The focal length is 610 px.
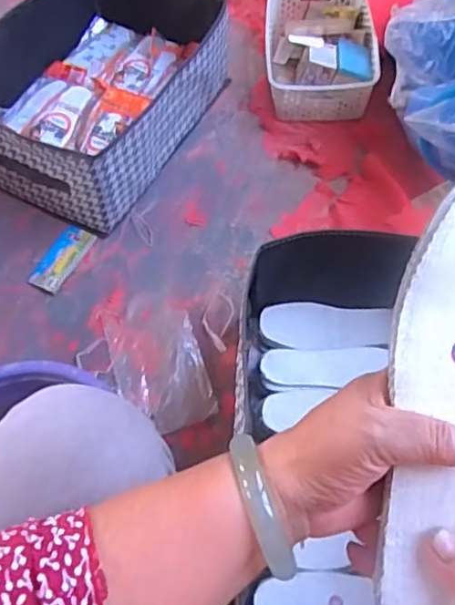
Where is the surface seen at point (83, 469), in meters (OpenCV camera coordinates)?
(-0.084, 0.097, 0.359)

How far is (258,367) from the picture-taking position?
87.4 centimetres

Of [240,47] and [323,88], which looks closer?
[323,88]

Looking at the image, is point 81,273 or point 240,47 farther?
point 240,47

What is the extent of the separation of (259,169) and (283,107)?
0.433ft

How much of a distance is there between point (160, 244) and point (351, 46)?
52.4 centimetres

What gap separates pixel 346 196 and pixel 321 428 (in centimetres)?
78.9

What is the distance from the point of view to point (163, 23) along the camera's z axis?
3.709ft

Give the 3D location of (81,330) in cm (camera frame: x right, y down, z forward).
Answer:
(-22.2, 4.2, 93.1)

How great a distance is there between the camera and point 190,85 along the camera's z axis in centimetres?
99.4

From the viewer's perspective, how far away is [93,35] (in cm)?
117.6

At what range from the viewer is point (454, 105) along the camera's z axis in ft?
2.969

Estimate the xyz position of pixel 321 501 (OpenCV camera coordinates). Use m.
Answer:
(0.047, 0.099, 0.315)

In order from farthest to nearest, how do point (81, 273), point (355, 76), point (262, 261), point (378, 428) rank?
point (355, 76), point (81, 273), point (262, 261), point (378, 428)

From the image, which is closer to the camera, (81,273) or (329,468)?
(329,468)

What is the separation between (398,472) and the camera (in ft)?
1.053

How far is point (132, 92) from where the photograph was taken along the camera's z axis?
1106mm

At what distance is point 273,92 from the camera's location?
1.110 meters

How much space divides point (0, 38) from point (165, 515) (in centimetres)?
94.6

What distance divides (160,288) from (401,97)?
50.3 centimetres

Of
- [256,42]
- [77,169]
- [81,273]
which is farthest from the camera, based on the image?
[256,42]

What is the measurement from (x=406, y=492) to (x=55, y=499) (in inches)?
7.59

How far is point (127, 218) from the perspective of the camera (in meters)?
1.014
